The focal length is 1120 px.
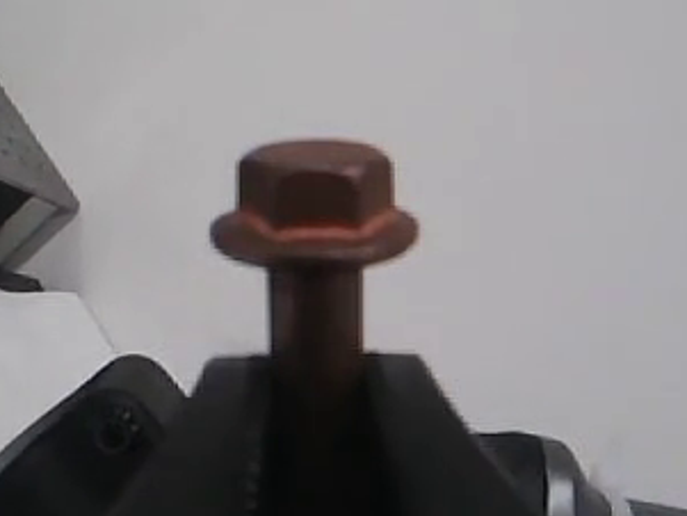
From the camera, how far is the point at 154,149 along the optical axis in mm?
939

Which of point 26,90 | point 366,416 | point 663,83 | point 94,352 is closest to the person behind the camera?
point 366,416

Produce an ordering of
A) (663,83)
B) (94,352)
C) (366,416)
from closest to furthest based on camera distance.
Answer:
(366,416) < (663,83) < (94,352)

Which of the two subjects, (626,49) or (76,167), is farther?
(76,167)

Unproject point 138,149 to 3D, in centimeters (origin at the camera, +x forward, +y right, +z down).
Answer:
(94.6, -17.4, -9.2)

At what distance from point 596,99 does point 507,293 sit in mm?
152

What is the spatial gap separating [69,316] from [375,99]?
29.8 cm

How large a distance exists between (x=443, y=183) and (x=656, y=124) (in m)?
0.156

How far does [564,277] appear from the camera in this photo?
0.798m

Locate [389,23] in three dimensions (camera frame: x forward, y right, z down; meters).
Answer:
(0.871, 0.036, -0.183)

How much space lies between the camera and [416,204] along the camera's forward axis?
845 millimetres

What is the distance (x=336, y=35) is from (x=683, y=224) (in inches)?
11.89

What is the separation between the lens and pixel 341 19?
887 mm

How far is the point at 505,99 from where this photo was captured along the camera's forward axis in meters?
0.830

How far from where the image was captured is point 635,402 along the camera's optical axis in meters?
0.772

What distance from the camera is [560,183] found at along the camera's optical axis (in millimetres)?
808

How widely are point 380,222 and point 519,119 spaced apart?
0.737 m

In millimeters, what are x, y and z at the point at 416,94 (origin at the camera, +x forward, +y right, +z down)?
(856, 56, -125)

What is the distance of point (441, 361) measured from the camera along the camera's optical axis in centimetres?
82.1

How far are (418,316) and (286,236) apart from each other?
0.734 meters

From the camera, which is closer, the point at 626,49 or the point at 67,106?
the point at 626,49

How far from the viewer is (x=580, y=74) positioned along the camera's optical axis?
2.663 feet

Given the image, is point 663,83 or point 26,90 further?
point 26,90
